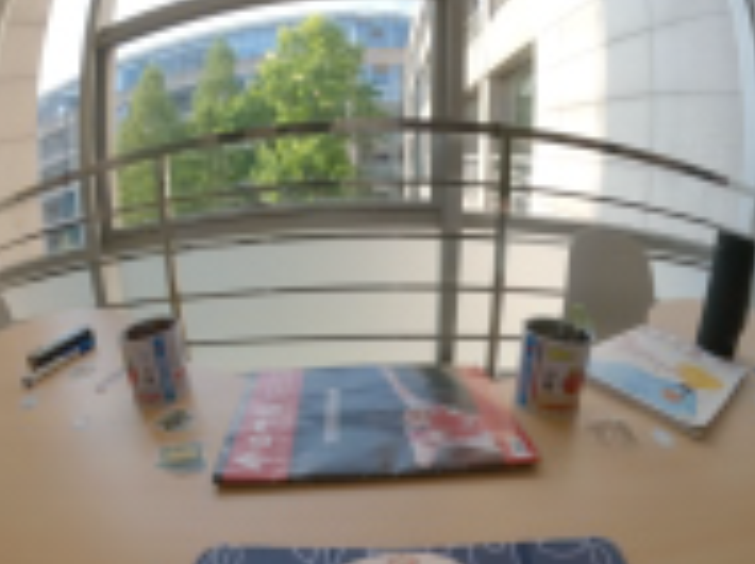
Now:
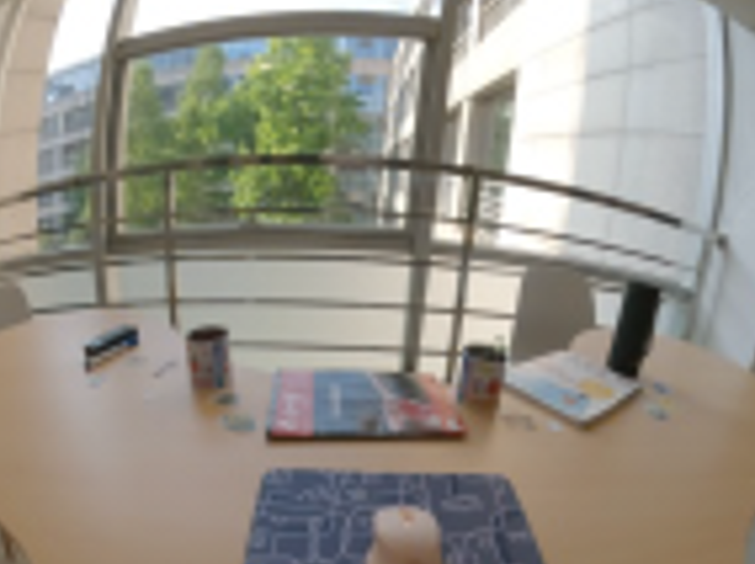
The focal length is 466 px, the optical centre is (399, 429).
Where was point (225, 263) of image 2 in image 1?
[231, 251]
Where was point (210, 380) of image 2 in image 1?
[154, 393]
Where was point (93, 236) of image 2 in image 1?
[86, 235]
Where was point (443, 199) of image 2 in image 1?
[472, 165]
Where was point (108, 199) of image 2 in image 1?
[99, 193]
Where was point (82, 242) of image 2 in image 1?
[75, 242]
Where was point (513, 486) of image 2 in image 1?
[624, 559]
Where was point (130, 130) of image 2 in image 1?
[117, 120]
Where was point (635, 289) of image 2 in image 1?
[729, 244]
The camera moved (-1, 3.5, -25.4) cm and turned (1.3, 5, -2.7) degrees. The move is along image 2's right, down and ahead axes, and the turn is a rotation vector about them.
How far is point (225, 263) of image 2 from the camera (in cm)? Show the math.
In image 1: (231, 251)
Lens distortion: too large to triangulate
Depth by eye ≈ 188.8 cm
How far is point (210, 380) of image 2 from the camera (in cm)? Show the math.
In image 1: (154, 393)
Lens distortion: too large to triangulate
Depth by eye ≈ 70.8 cm
